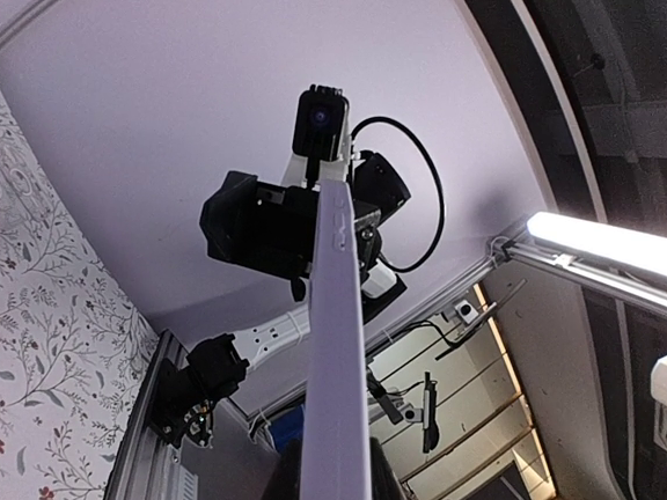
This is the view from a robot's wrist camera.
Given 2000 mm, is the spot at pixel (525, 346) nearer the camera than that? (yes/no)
No.
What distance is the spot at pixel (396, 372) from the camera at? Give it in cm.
Maybe 385 cm.
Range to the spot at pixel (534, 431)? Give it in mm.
I'd say 5033 mm.
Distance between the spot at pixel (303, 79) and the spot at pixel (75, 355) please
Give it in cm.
Roughly 62 cm.
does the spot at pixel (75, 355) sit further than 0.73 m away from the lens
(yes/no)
No.
